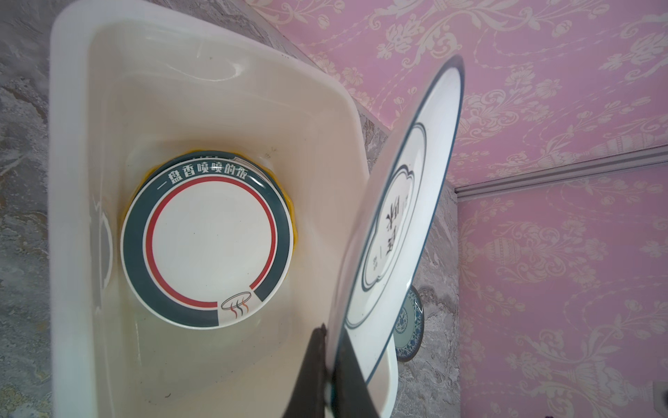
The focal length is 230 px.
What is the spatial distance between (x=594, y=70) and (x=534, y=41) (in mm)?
135

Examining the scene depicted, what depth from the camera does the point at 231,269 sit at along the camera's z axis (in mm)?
280

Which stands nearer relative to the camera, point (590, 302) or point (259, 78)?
point (259, 78)

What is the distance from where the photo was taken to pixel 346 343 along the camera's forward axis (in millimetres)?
81

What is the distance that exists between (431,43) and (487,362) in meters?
0.79

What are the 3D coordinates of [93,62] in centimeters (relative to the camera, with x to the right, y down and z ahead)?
(-13.6, -7.6, 13.3)

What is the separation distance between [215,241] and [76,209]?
0.16 m

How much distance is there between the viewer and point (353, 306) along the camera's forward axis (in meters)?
0.12

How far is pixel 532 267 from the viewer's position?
66.9 cm

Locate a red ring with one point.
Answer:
[209, 246]

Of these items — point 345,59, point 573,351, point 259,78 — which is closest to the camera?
point 259,78

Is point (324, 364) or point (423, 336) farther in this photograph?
point (423, 336)

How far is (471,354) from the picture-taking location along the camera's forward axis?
0.71 meters

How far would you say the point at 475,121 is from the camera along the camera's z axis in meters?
0.58

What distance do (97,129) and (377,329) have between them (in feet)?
0.67

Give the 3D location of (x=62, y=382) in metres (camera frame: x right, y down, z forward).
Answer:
(-0.120, 0.074, 0.104)

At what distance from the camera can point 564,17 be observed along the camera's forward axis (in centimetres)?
36.4

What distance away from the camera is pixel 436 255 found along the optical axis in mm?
683
